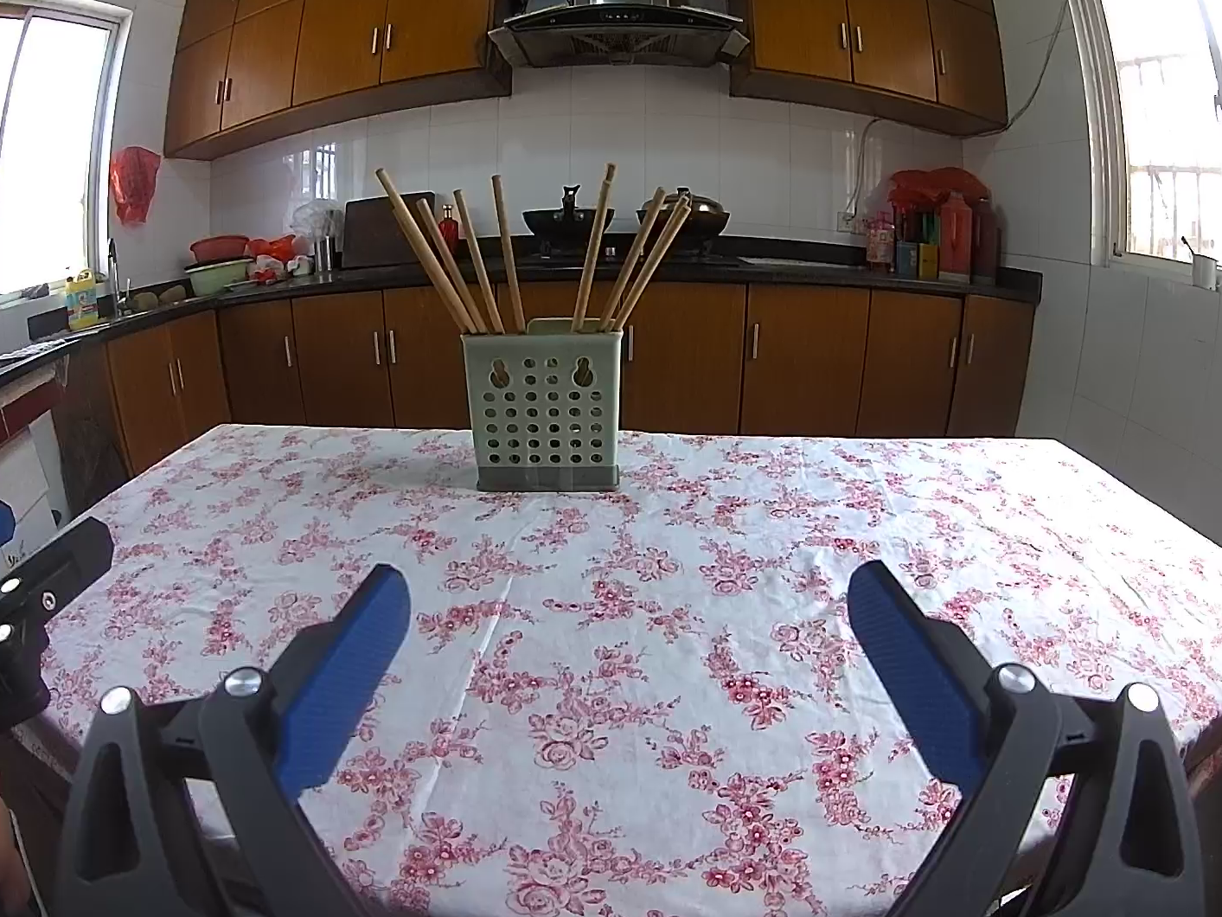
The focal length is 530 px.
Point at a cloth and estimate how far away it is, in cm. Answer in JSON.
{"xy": [630, 734], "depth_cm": 22.3}
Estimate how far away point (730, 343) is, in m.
1.59
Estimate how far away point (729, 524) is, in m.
0.42
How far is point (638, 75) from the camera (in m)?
1.81
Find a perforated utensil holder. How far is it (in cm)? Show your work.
Pixel: (543, 391)
Opposite edges: (470, 404), (618, 404)
Size in pixels = 618 − 470 = 148 px
True size ≈ 12.7 cm
Depth = focal length × true size ÷ size in pixels = 530 × 12.7 ÷ 148 = 45.5 cm
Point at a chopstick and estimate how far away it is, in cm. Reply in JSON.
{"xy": [596, 234], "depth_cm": 36.9}
